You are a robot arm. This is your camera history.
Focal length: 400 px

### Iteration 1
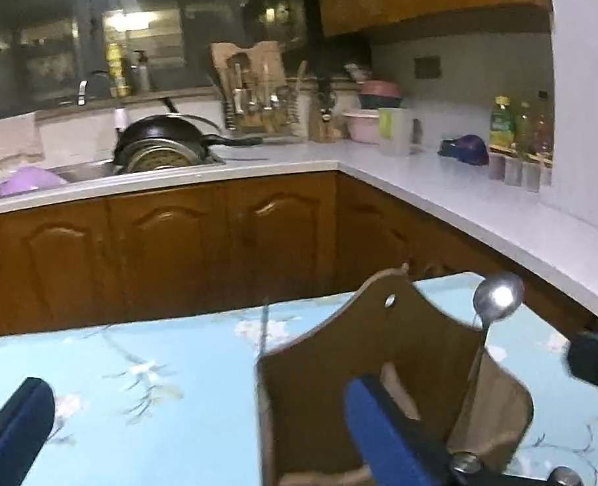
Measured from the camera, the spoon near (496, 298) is 0.7 feet away.
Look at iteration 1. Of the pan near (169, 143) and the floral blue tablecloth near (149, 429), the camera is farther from the pan.
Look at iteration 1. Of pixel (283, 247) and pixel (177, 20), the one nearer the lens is pixel (283, 247).

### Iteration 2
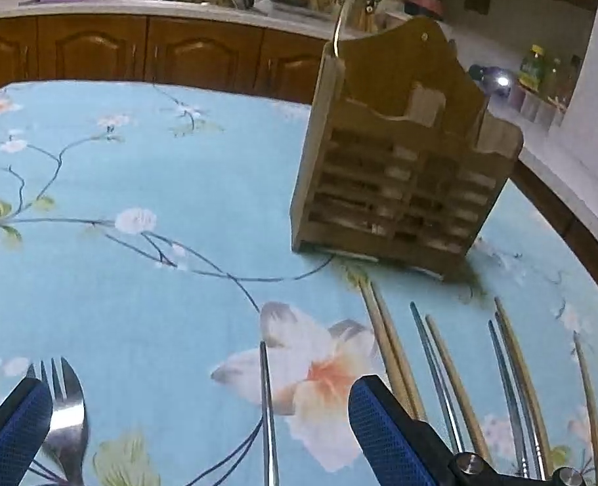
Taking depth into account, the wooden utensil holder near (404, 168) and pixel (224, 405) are 0.6 feet apart.
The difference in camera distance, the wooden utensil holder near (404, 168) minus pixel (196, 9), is -2.5 feet.
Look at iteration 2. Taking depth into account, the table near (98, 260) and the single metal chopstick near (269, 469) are 0.5 feet apart.
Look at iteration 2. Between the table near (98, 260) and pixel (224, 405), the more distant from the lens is the table near (98, 260).
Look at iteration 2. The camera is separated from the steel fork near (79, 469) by 0.4 feet.
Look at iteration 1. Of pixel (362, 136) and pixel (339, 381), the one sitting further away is pixel (362, 136).
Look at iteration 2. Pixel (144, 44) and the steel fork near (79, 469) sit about 4.0 feet from each other.
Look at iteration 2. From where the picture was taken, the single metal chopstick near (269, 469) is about 0.5 feet away.
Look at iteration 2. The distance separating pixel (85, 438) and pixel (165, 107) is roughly 1.3 feet.
